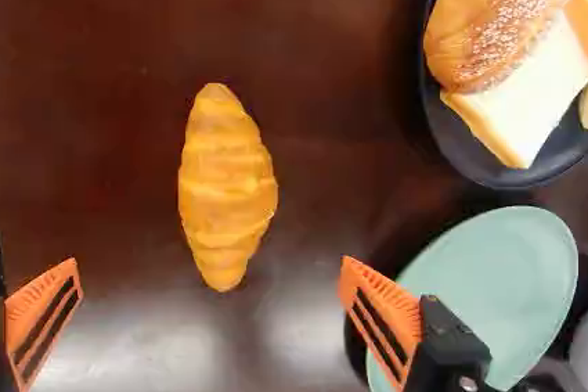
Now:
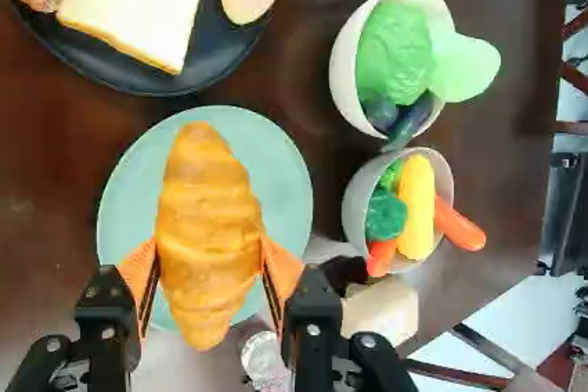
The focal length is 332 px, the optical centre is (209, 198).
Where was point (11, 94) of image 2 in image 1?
[364, 157]
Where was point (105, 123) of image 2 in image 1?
[423, 200]
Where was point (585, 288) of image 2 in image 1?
out of view
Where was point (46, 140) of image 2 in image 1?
[370, 206]
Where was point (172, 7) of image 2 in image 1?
[550, 105]
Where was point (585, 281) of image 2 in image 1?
out of view
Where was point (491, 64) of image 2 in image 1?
out of view
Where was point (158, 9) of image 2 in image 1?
[539, 105]
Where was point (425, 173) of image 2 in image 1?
out of view
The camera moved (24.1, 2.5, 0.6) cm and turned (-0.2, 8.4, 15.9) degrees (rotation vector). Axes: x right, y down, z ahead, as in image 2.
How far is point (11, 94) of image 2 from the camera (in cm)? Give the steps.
Match in image 1: (364, 157)
Lens distortion: small
Without the rotation = (364, 157) rotated by (0.2, -8.4, -15.9) degrees = (293, 126)
Parallax in x = 293 − 11 = 282 px
Pixels from centre = 293 − 209 = 84 px
Depth = (focal length × move right − pixels from centre × move ahead) ÷ parallax = (332 × 24.1 − 84 × 0.6) ÷ 282 = (8001.2 − 50.4) ÷ 282 = 7950.8 ÷ 282 = 28.2 cm
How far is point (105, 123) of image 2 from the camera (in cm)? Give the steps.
Match in image 1: (423, 200)
Lens distortion: small
Without the rotation = (423, 200) rotated by (0.2, -8.4, -15.9) degrees = (353, 151)
Parallax in x = 353 − 105 = 248 px
Pixels from centre = 353 − 209 = 144 px
Depth = (focal length × move right − pixels from centre × move ahead) ÷ parallax = (332 × 24.1 − 144 × 0.6) ÷ 248 = (8001.2 − 86.4) ÷ 248 = 7914.8 ÷ 248 = 31.9 cm
